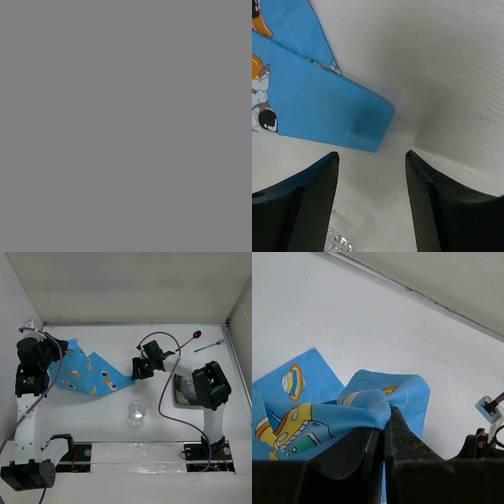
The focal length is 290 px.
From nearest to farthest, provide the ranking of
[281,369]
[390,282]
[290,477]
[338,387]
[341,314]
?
1. [290,477]
2. [281,369]
3. [338,387]
4. [341,314]
5. [390,282]

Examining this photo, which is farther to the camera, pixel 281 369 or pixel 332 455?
pixel 281 369

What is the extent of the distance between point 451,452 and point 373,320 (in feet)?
1.021

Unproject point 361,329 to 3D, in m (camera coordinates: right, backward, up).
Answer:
(-0.030, -0.572, 0.095)

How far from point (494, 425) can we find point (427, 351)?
25.0cm

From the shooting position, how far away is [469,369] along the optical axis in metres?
0.698

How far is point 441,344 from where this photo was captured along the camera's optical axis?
0.675m

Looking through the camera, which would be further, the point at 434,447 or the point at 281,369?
the point at 434,447

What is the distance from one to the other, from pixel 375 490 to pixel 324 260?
1.836 ft

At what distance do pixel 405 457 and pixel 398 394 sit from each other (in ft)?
0.232

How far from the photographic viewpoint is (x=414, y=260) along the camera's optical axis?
24.30 inches

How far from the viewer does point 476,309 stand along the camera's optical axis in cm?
74.9

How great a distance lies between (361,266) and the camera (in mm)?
628

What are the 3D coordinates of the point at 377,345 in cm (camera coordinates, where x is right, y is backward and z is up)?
(0.0, -57.8, 6.4)

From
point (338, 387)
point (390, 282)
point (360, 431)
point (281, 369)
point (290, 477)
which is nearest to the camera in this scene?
point (290, 477)

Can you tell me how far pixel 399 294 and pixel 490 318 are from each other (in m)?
0.288

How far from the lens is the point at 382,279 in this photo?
0.648 meters

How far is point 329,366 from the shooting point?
509 mm

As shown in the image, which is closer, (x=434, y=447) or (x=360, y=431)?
(x=360, y=431)

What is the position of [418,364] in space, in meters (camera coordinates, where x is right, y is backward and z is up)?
(0.087, -0.618, 0.029)

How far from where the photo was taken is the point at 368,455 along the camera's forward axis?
86 mm

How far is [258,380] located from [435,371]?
14.18 inches

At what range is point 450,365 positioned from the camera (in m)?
0.667
